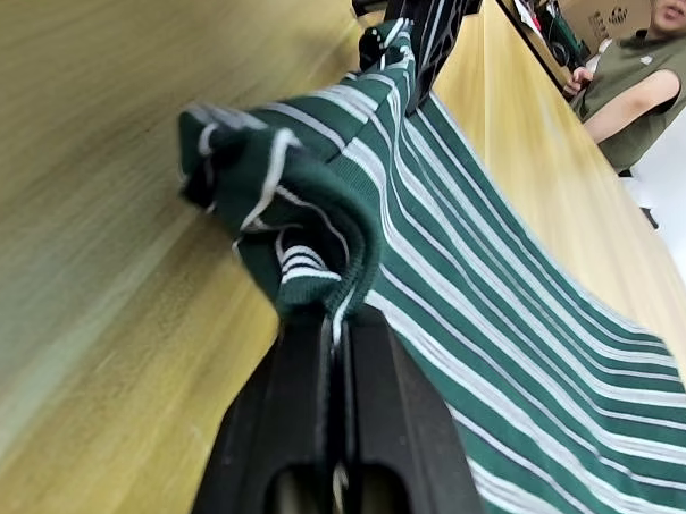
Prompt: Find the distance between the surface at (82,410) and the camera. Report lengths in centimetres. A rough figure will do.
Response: Close to 7 cm.

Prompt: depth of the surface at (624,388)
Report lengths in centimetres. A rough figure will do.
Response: 25 cm from the camera.

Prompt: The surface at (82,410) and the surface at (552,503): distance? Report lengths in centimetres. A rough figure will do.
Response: Straight line: 20 cm.

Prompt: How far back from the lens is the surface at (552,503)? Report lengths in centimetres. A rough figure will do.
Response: Depth: 16 cm.

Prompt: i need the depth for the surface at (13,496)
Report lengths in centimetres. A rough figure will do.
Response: Close to 6 cm.

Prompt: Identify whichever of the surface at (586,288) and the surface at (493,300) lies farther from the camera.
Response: That's the surface at (586,288).

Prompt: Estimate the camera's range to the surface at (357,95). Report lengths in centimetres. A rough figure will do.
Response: Maybe 15 cm.

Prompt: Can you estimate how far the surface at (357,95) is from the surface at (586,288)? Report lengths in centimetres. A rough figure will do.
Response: About 28 cm apart.

